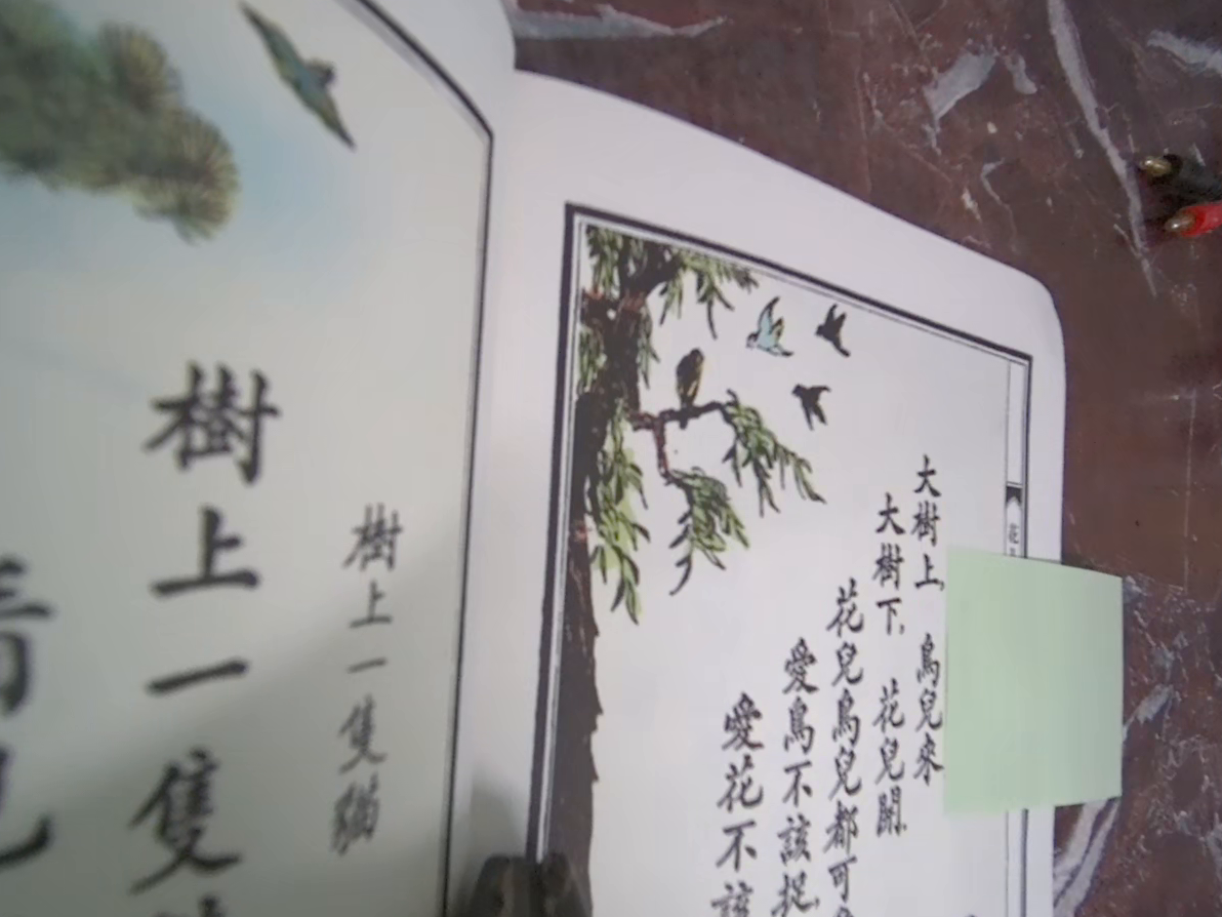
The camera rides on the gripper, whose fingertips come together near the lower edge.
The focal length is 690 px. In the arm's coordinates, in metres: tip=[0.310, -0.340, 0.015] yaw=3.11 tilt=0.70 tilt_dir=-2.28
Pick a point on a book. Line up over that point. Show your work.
Book: pixel (253, 470)
Going straight down, the gripper lands at: (522, 880)
Error right in the image ≈ -0.038 m
Error up in the image ≈ 0.051 m
Image right, in the arm's axes = (cos(yaw), sin(yaw)) = (cos(3.11), sin(3.11)) = (-1.000, 0.032)
Image up, in the arm's axes = (-sin(yaw), cos(yaw)) = (-0.032, -1.000)
Move = error right * image right + error up * image up = -0.038 * (-1.000, 0.032) + 0.051 * (-0.032, -1.000) = (0.036, -0.052) m
New position = tip + move = (0.310, -0.340) + (0.036, -0.052) = (0.346, -0.392) m
Length of the move = sqrt(0.036^2 + (-0.052)^2) = 0.063 m
Lined up to begin with (within 0.02 m)? 0.063 >= 0.02, so no
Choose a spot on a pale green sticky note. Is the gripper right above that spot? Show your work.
Pale green sticky note: pixel (1032, 614)
Going straight down, the gripper lands at: (522, 880)
Error right in the image ≈ 0.137 m
Error up in the image ≈ 0.026 m
Image right, in the arm's axes = (cos(yaw), sin(yaw)) = (cos(3.11), sin(3.11)) = (-1.000, 0.032)
Image up, in the arm's axes = (-sin(yaw), cos(yaw)) = (-0.032, -1.000)
Move = error right * image right + error up * image up = 0.137 * (-1.000, 0.032) + 0.026 * (-0.032, -1.000) = (-0.138, -0.022) m
New position = tip + move = (0.310, -0.340) + (-0.138, -0.022) = (0.172, -0.362) m
Length of the move = sqrt((-0.138)^2 + (-0.022)^2) = 0.140 m
Lined up (within 0.02 m)? 0.140 >= 0.02, so no
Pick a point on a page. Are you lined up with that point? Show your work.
Page: pixel (773, 384)
Going straight down, the gripper lands at: (522, 880)
Error right in the image ≈ 0.050 m
Error up in the image ≈ 0.070 m
Image right, in the arm's axes = (cos(yaw), sin(yaw)) = (cos(3.11), sin(3.11)) = (-1.000, 0.032)
Image up, in the arm's axes = (-sin(yaw), cos(yaw)) = (-0.032, -1.000)
Move = error right * image right + error up * image up = 0.050 * (-1.000, 0.032) + 0.070 * (-0.032, -1.000) = (-0.052, -0.068) m
New position = tip + move = (0.310, -0.340) + (-0.052, -0.068) = (0.258, -0.408) m
Length of the move = sqrt((-0.052)^2 + (-0.068)^2) = 0.086 m
Lined up (within 0.02 m)? 0.086 >= 0.02, so no
